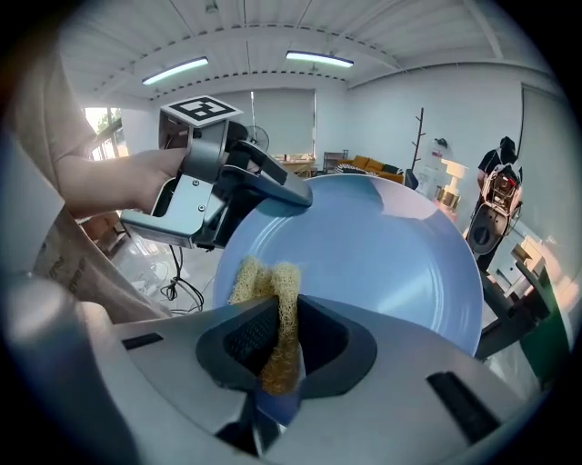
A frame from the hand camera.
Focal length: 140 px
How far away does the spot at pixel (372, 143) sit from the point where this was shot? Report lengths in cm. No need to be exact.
278
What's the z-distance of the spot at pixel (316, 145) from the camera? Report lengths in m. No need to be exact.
3.74
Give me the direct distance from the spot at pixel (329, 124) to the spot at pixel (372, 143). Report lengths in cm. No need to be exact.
142
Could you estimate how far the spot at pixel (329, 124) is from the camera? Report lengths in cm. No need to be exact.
339
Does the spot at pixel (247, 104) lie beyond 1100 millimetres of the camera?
yes
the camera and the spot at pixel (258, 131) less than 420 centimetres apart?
yes
